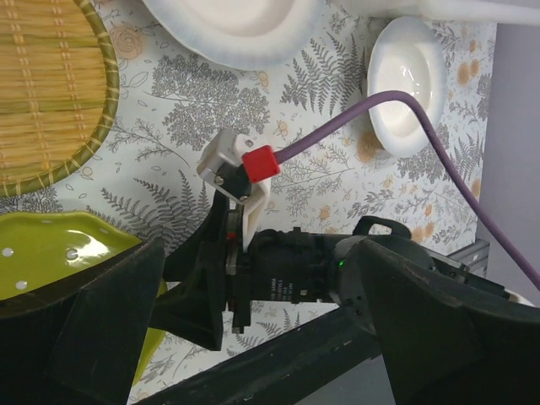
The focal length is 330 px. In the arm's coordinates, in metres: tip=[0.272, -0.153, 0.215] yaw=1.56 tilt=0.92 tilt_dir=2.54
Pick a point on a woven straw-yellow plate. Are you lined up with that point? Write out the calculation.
Woven straw-yellow plate: pixel (59, 67)
Spot straight below the gripper: (137, 197)
Offset right in the image ≈ -0.056 m
Offset up in the image ≈ 0.105 m
Image right, in the arm's axes = (cos(yaw), sin(yaw)) = (cos(1.56), sin(1.56)) = (0.011, 1.000)
Image up, in the arm's axes = (-sin(yaw), cos(yaw)) = (-1.000, 0.011)
Move = offset right × image right + offset up × image up = -0.056 × (0.011, 1.000) + 0.105 × (-1.000, 0.011) = (-0.106, -0.055) m
New position = tip + move = (0.272, -0.153) + (-0.106, -0.055) = (0.166, -0.208) m
Distance to move = √((-0.106)² + (-0.055)²) = 0.119 m
Lined up (within 0.02 m)? 0.119 ≥ 0.02, so no
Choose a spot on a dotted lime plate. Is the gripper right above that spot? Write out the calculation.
Dotted lime plate: pixel (45, 248)
Spot straight below the gripper: (137, 197)
Offset right in the image ≈ -0.077 m
Offset up in the image ≈ -0.035 m
Image right, in the arm's axes = (cos(yaw), sin(yaw)) = (cos(1.56), sin(1.56)) = (0.011, 1.000)
Image up, in the arm's axes = (-sin(yaw), cos(yaw)) = (-1.000, 0.011)
Move = offset right × image right + offset up × image up = -0.077 × (0.011, 1.000) + (-0.035) × (-1.000, 0.011) = (0.034, -0.077) m
New position = tip + move = (0.272, -0.153) + (0.034, -0.077) = (0.306, -0.230) m
Distance to move = √(0.034² + (-0.077)²) = 0.084 m
Lined up (within 0.02 m)? 0.084 ≥ 0.02, so no
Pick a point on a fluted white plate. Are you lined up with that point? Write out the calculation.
Fluted white plate: pixel (240, 34)
Spot straight below the gripper: (137, 197)
Offset right in the image ≈ 0.094 m
Offset up in the image ≈ 0.153 m
Image right, in the arm's axes = (cos(yaw), sin(yaw)) = (cos(1.56), sin(1.56)) = (0.011, 1.000)
Image up, in the arm's axes = (-sin(yaw), cos(yaw)) = (-1.000, 0.011)
Move = offset right × image right + offset up × image up = 0.094 × (0.011, 1.000) + 0.153 × (-1.000, 0.011) = (-0.152, 0.096) m
New position = tip + move = (0.272, -0.153) + (-0.152, 0.096) = (0.120, -0.057) m
Distance to move = √((-0.152)² + 0.096²) = 0.180 m
Lined up (within 0.02 m)? 0.180 ≥ 0.02, so no
